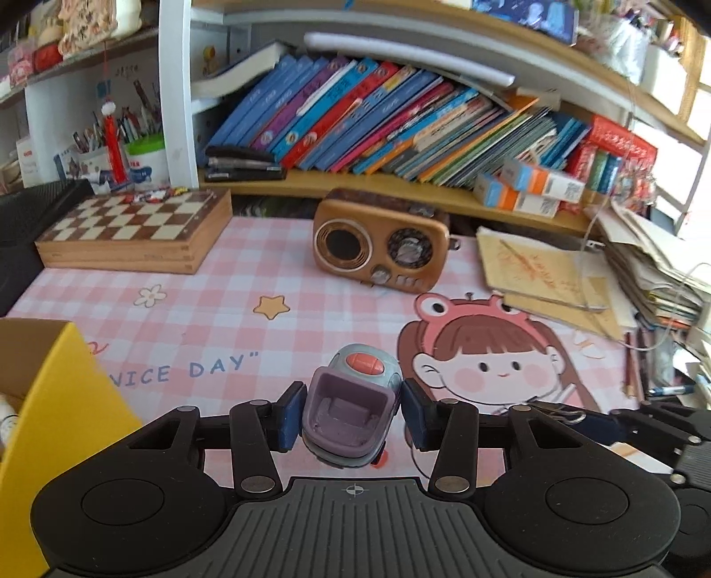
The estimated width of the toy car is 3 cm.
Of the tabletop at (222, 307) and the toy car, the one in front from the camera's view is the toy car.
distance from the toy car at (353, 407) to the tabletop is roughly 23 cm
